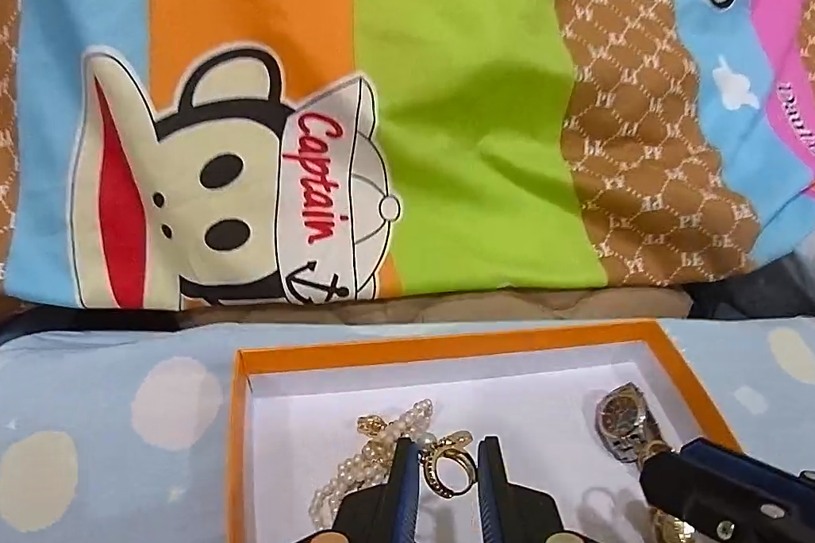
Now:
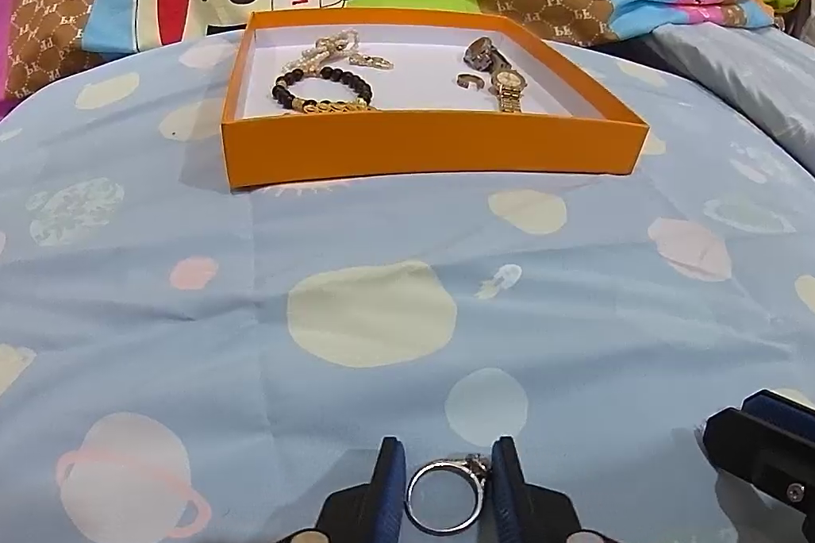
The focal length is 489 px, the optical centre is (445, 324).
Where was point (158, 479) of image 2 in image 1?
out of view
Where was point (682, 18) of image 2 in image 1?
out of view
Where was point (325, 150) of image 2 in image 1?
out of view
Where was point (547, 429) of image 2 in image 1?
out of view
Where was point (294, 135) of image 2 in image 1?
out of view
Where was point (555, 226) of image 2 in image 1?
out of view
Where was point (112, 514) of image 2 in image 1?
out of view
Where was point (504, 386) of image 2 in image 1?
out of view
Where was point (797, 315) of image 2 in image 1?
out of view
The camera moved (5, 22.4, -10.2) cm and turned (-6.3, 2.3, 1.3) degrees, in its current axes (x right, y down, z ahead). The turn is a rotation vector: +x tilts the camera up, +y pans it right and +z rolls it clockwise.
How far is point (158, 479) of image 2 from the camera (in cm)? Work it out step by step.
Same point in image 1: out of view, so can't triangulate
Depth by eye ≈ 11.1 cm
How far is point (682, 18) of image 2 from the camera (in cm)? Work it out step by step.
Same point in image 1: out of view, so can't triangulate
Depth by eye ≈ 46.4 cm
